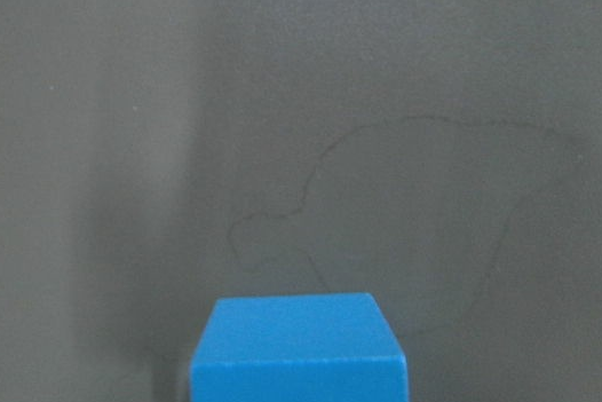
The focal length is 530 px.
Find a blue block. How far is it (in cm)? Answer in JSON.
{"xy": [313, 360], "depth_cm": 11.5}
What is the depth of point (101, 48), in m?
0.178
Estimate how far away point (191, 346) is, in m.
0.177
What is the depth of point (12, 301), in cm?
18.2
